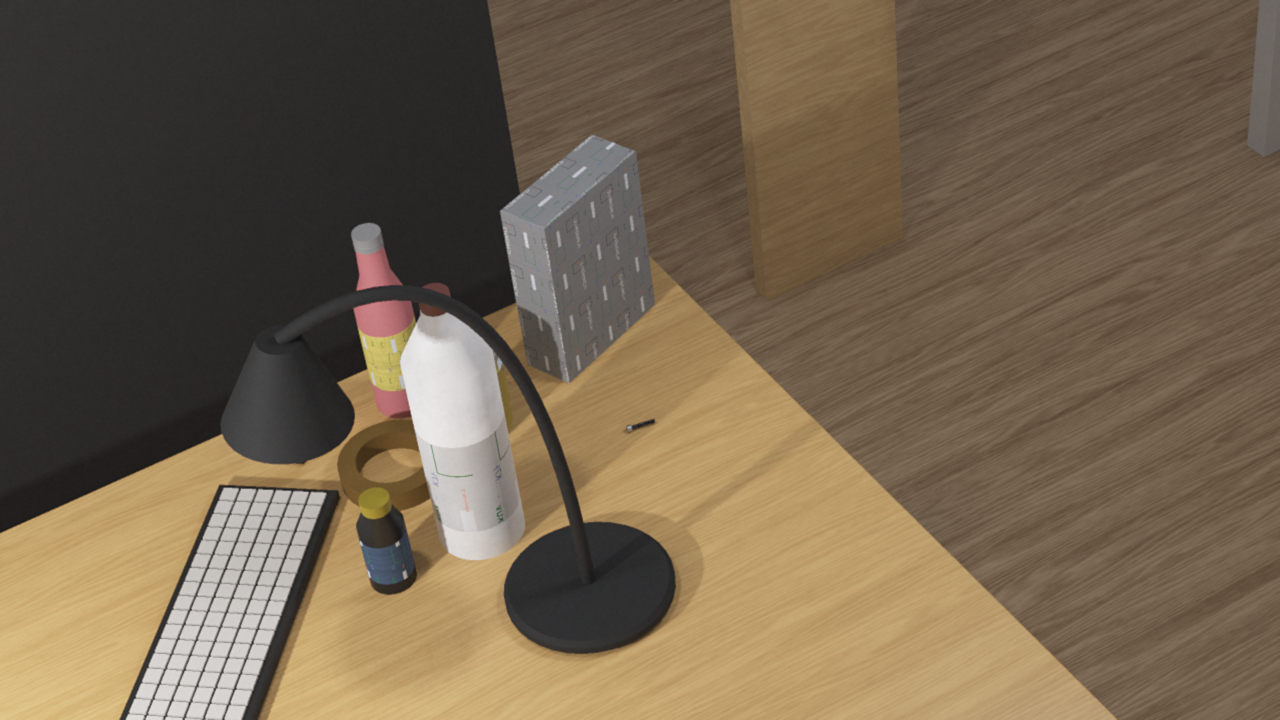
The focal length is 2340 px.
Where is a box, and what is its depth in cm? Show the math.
Location: (579, 257)
Endpoints: (564, 158), (597, 357)
Span in pixels = √((597 - 564)² + (357 - 158)²) = 202 px
Physical span ≈ 22.7 cm
Distance = focal length · physical span / span in pixels = 2340 · 22.7 / 202 = 263.0 cm
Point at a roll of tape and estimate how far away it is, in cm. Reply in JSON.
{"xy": [373, 446], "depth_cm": 246.3}
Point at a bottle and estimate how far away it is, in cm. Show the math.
Location: (462, 435)
Endpoints: (417, 438), (505, 420)
Span in pixels = √((505 - 417)² + (438 - 420)²) = 90 px
Physical span ≈ 8.6 cm
Distance = focal length · physical span / span in pixels = 2340 · 8.6 / 90 = 223.6 cm
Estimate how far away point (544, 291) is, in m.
2.453
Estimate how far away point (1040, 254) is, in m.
3.976
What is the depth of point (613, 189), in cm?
246.3
